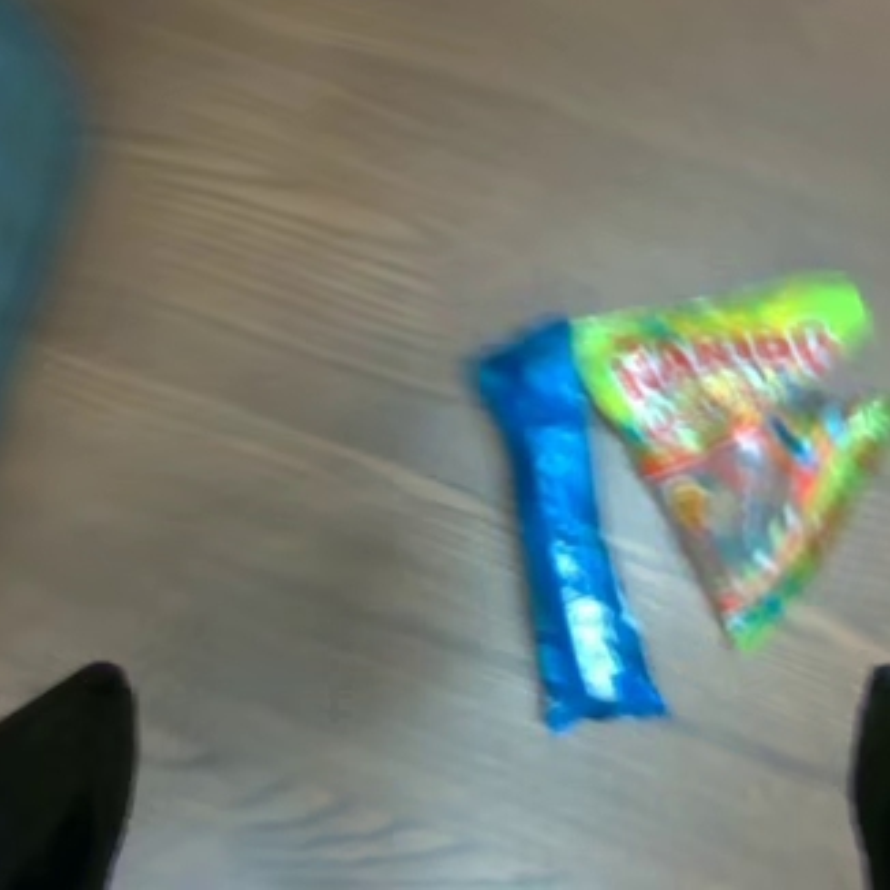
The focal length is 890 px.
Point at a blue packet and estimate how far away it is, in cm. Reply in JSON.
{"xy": [599, 686], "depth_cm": 41.0}
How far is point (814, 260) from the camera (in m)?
0.476
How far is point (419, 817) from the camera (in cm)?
43.2
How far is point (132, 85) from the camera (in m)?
0.475
